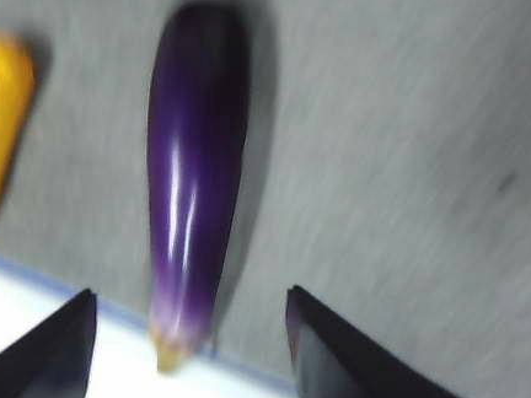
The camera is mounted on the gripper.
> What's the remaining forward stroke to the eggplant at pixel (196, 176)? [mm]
134
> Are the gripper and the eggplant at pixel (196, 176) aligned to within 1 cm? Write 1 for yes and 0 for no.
0
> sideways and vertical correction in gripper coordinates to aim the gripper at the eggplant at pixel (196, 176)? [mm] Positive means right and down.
2, 22
